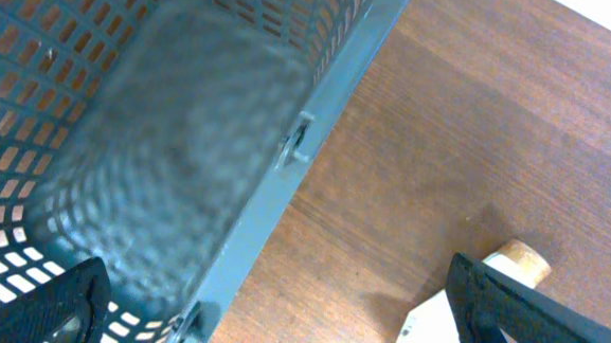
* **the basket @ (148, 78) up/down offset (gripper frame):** down by 0.032 m
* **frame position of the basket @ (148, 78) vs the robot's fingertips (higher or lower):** higher
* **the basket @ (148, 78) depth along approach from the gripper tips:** 0.351 m
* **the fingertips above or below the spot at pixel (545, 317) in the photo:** above
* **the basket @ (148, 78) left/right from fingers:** left by 0.165 m
